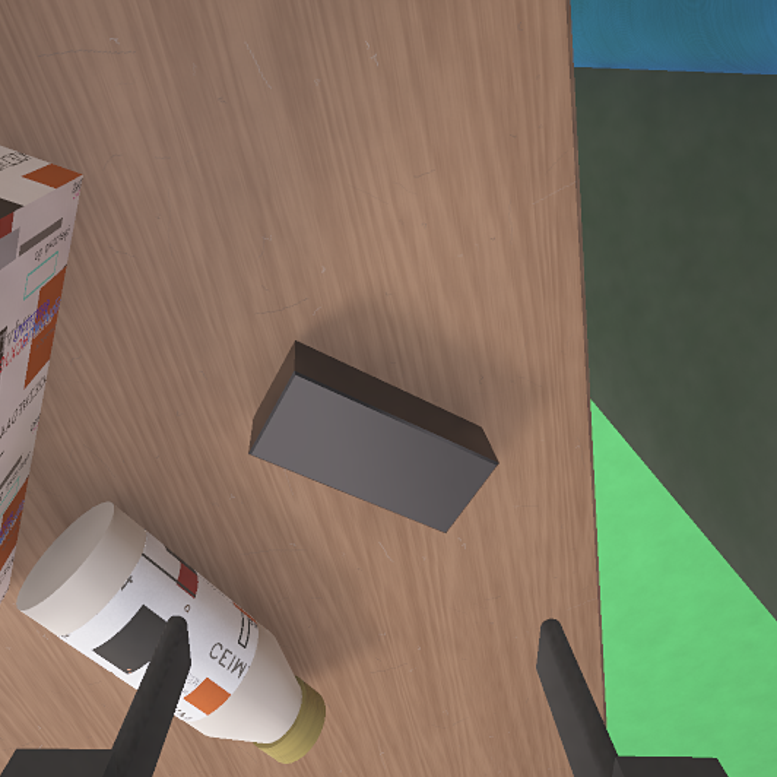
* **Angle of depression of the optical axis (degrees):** 62
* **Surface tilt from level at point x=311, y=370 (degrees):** 89
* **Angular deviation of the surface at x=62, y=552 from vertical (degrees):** 0
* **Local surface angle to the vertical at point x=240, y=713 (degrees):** 70
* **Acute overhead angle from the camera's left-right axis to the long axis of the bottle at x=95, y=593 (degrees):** 55
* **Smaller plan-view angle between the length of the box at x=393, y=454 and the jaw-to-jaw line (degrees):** 29
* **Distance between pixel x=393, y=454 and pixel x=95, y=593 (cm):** 10.4
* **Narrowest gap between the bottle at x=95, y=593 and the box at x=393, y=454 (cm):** 5.3
